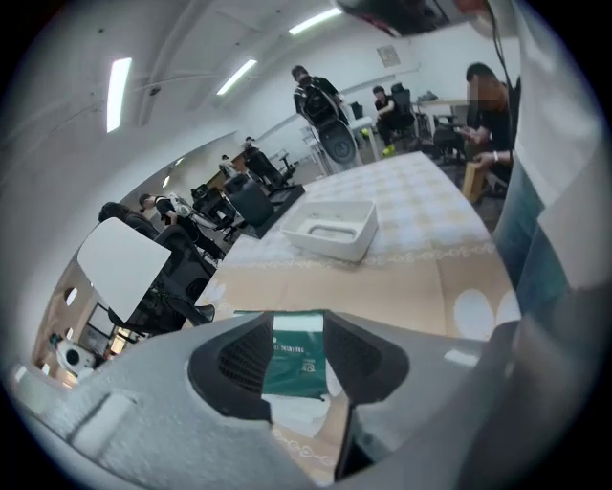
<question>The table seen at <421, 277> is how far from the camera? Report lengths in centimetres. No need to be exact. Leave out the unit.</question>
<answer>19</answer>
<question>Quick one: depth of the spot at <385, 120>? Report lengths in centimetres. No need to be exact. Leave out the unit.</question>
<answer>202</answer>
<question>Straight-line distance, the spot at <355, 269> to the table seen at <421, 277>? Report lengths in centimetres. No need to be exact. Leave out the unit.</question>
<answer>11</answer>
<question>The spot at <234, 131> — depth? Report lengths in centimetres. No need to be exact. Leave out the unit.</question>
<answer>386</answer>
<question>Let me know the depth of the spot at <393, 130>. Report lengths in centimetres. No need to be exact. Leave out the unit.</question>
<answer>215</answer>
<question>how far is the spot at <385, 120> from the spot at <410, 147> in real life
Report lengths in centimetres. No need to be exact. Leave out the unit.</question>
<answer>70</answer>
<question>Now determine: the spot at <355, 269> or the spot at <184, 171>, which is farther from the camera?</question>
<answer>spot at <184, 171></answer>
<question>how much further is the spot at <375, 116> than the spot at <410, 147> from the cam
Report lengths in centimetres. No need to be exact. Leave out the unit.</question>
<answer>95</answer>
